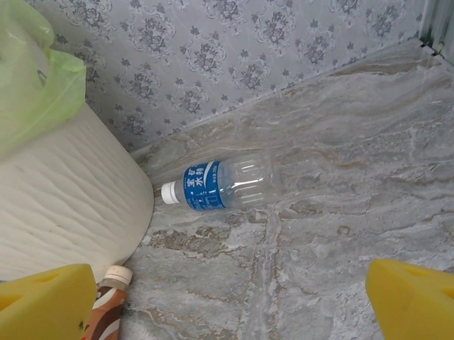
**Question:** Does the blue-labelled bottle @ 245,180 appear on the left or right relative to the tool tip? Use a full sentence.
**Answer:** Aligning the TCP with the blue-labelled bottle @ 245,180 requires a shift to the right.

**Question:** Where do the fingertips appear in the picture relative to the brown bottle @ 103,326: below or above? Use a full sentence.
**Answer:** The fingertips appear above the brown bottle @ 103,326 in the picture.

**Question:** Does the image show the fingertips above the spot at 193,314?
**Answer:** Yes.

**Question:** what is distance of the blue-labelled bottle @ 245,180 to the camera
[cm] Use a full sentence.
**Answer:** The camera is separated from the blue-labelled bottle @ 245,180 by 39.9cm.

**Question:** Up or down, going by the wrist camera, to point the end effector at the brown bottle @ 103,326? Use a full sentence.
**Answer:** In my own camera frame, to point at the brown bottle @ 103,326 I have to go down.

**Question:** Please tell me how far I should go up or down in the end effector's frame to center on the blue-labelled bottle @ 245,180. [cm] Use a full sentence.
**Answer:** The up/down move of the end effector in its own frame that lines it up with the blue-labelled bottle @ 245,180 is 11.2cm down.

